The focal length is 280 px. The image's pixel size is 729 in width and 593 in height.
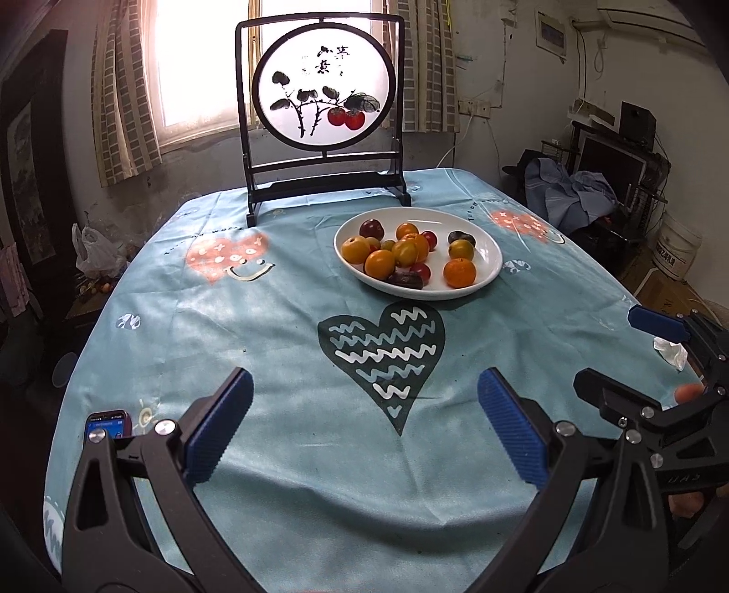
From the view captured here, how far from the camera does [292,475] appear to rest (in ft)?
0.61

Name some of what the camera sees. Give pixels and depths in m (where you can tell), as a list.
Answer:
- blue tablecloth (296, 342): 0.304 m
- white oval plate (483, 249): 0.428 m
- black-framed round persimmon painting stand (321, 114): 0.508 m
- phone (110, 424)

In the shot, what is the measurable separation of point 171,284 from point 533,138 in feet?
5.72

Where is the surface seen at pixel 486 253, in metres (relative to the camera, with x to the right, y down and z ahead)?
(0.195, -0.056, 0.416)

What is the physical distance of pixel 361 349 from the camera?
0.29 m

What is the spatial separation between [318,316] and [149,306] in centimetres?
27.0

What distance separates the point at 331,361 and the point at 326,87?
529 mm

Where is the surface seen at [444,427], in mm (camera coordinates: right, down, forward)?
(71, 123, 221)

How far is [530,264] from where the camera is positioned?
39.0 cm

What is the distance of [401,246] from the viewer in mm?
361

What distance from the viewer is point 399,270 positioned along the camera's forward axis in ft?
1.24

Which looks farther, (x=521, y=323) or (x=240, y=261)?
(x=240, y=261)

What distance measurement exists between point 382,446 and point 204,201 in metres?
0.76

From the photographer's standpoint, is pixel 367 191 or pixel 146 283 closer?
pixel 146 283

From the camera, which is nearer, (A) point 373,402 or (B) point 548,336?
(A) point 373,402

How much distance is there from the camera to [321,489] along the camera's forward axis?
0.582 ft

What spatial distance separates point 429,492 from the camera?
175 millimetres

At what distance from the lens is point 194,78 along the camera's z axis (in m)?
0.78
